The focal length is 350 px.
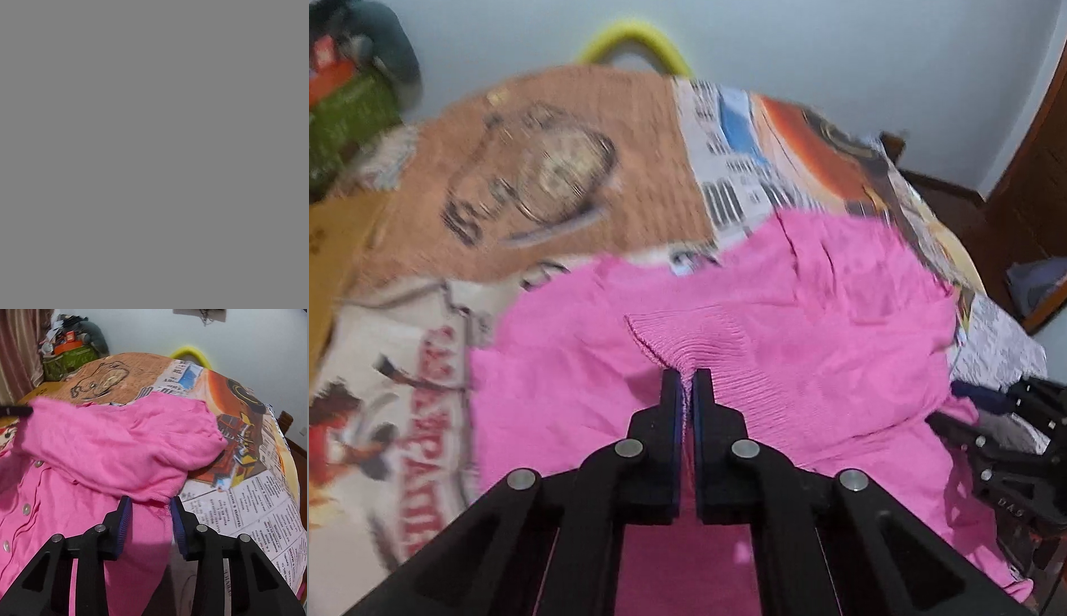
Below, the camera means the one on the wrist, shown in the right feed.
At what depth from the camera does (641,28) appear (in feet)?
2.91

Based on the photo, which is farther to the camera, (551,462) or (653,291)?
(653,291)

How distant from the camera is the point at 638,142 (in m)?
0.39

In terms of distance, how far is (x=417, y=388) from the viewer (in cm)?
21.6

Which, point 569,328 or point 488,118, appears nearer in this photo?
point 569,328

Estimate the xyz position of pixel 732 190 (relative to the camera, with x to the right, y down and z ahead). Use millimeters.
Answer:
(45, -117, 332)

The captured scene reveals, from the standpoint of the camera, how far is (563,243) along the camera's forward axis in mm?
324

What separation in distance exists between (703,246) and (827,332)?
0.14 m

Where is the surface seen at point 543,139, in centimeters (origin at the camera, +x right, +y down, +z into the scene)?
(-18.2, -21.0, 37.2)

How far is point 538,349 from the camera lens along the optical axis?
22.3cm

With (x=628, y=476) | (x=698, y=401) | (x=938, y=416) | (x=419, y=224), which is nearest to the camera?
(x=628, y=476)

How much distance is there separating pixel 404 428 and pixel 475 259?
191 mm

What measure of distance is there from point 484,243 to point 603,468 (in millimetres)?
336

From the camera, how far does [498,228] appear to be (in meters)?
0.34

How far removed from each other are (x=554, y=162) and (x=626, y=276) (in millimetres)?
208

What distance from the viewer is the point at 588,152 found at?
368 mm

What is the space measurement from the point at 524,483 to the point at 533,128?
0.44 meters

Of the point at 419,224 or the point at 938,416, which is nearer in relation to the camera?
the point at 938,416

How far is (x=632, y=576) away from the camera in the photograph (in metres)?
0.13

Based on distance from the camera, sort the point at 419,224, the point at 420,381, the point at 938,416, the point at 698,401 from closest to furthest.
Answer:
the point at 698,401 < the point at 938,416 < the point at 420,381 < the point at 419,224

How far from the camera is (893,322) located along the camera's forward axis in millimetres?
220

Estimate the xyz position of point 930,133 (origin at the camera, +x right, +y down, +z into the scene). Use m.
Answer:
(1.204, -0.847, 1.248)

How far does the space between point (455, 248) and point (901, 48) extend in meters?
1.60
